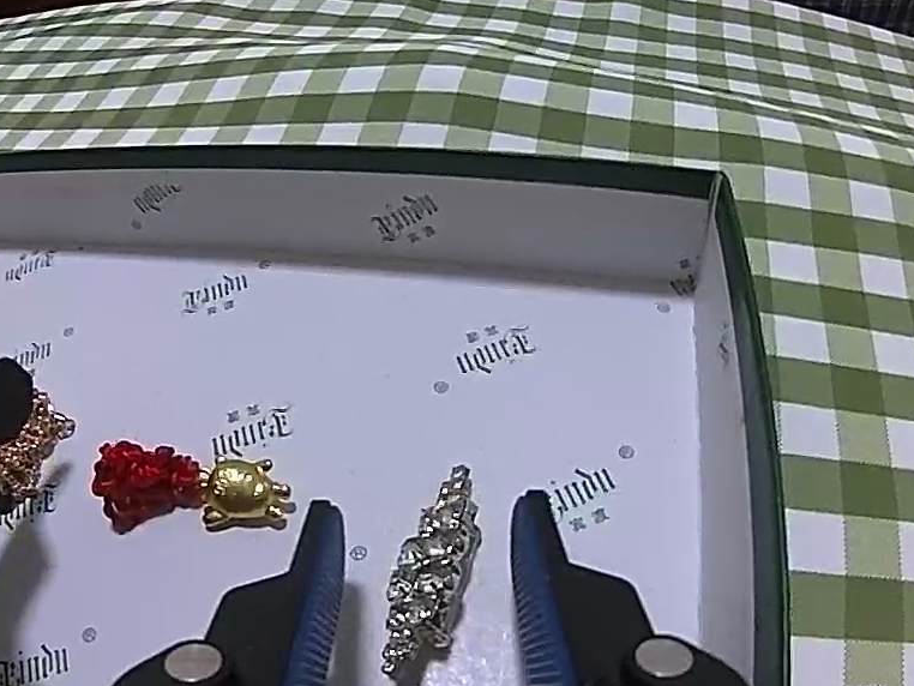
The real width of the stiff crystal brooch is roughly 1.4 cm.
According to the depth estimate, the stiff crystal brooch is 13.1 cm from the camera.
